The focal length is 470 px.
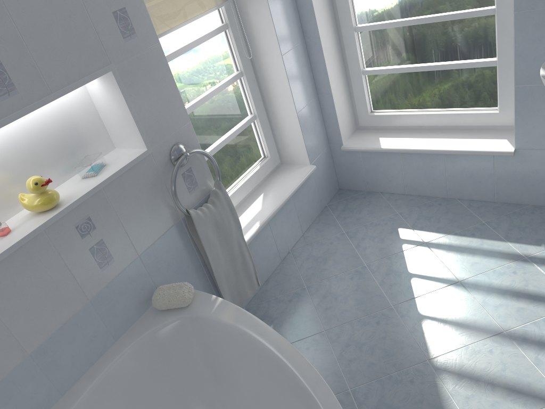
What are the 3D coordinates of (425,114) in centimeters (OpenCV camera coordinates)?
(89, -52, 273)

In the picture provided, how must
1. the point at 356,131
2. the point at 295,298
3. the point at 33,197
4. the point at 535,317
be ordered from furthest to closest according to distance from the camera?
the point at 356,131
the point at 295,298
the point at 535,317
the point at 33,197

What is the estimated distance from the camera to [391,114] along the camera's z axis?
2.85 metres

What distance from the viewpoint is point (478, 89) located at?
8.23ft

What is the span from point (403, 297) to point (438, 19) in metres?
1.42

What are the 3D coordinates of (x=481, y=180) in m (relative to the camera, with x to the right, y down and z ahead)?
(1.14, -0.13, 2.57)

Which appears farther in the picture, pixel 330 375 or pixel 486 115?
pixel 486 115

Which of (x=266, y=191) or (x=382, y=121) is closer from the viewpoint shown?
(x=266, y=191)

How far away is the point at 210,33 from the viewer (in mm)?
2327

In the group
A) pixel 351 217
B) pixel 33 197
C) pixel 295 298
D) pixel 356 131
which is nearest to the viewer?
pixel 33 197

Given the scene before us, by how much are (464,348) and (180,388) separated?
3.72 feet

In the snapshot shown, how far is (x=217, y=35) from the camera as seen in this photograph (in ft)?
7.81

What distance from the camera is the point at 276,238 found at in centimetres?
261

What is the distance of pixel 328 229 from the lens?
281 cm

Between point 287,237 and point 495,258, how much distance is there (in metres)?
1.08

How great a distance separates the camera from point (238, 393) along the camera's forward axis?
179 centimetres

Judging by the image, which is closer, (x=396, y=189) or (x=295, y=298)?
(x=295, y=298)

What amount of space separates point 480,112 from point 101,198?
200cm

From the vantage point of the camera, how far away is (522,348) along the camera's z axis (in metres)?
1.82

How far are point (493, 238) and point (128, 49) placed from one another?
1.90m

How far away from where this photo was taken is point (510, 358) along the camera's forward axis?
1.80 metres

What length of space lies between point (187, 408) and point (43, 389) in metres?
0.53

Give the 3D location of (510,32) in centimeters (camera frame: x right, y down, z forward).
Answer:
(114, -82, 226)
